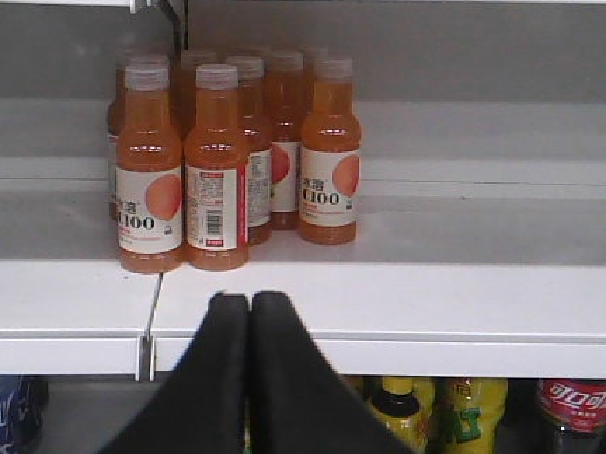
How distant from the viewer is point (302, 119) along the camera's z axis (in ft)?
2.431

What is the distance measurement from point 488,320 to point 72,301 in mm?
360

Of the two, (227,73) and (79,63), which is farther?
(79,63)

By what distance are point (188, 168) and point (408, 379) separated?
295mm

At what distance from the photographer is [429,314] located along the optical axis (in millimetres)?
623

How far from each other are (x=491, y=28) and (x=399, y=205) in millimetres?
238

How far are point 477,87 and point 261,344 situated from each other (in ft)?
2.678

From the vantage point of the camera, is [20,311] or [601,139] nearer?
[20,311]

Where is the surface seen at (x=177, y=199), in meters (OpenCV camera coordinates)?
(-0.118, -0.025, 0.648)

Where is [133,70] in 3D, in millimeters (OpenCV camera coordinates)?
(-151, -139, 603)

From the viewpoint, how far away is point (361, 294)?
648 millimetres

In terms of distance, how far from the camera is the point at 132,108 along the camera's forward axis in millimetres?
615

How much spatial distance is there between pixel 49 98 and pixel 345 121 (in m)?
0.372

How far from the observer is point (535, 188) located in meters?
0.911

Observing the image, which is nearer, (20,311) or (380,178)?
(20,311)

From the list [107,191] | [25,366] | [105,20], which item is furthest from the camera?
[107,191]

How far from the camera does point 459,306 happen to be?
2.097ft

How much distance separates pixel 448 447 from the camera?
0.809 m

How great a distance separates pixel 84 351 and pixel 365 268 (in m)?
0.280

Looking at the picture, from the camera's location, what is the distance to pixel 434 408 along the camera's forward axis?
31.85 inches

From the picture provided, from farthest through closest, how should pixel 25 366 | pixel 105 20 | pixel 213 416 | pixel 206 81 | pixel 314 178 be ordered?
1. pixel 105 20
2. pixel 314 178
3. pixel 206 81
4. pixel 25 366
5. pixel 213 416

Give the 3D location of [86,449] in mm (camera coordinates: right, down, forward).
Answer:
(-266, 272, 864)

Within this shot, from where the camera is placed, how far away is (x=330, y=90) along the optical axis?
2.293 feet
